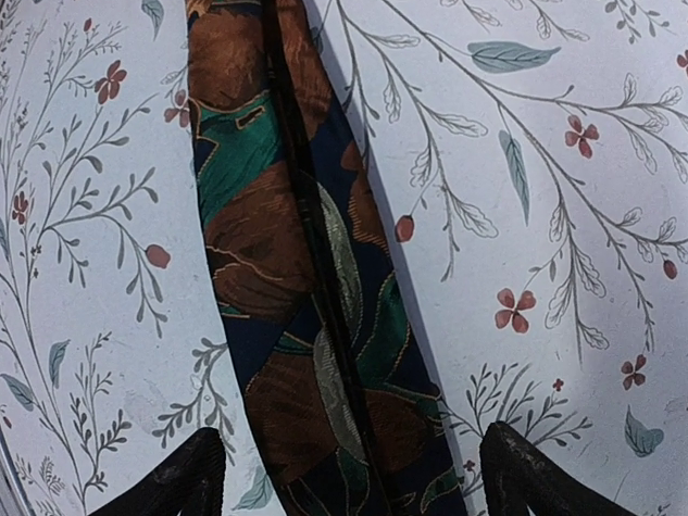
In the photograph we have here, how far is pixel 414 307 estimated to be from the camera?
0.354 feet

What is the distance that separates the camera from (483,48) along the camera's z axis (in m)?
0.106

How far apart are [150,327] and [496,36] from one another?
0.160m

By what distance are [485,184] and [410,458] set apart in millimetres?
87

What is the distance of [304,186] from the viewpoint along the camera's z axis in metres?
0.103

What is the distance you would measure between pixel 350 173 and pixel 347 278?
1.18 inches

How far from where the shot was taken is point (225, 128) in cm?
10.3

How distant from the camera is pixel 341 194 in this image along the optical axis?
0.104 metres

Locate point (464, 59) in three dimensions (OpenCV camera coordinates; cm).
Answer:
(4.0, -6.6, 10.7)

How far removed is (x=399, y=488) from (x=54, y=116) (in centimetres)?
20.9

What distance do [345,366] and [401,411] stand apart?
0.071ft

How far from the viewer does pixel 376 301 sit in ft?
0.335

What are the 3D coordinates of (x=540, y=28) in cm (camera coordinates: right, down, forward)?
(7.1, -8.3, 10.3)

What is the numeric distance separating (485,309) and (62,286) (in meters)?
0.164

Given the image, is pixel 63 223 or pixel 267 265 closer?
pixel 267 265

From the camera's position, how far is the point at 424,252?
108 mm

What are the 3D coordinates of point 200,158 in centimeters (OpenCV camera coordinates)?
(-4.4, -3.0, 10.5)

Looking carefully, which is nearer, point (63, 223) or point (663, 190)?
point (663, 190)

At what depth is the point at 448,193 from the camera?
0.107 metres

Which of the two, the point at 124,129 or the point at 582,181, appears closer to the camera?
the point at 582,181

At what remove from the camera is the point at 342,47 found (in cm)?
11.2
